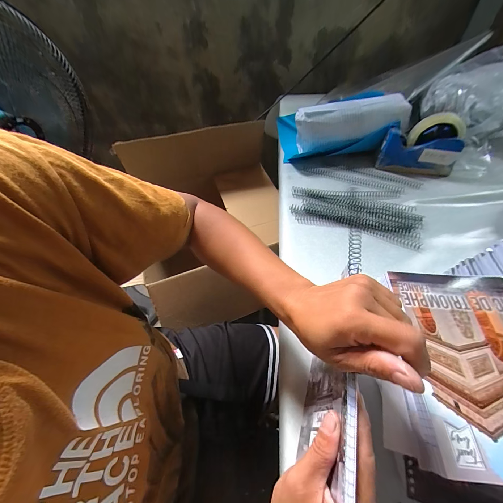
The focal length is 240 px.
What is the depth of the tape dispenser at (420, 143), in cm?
54.5
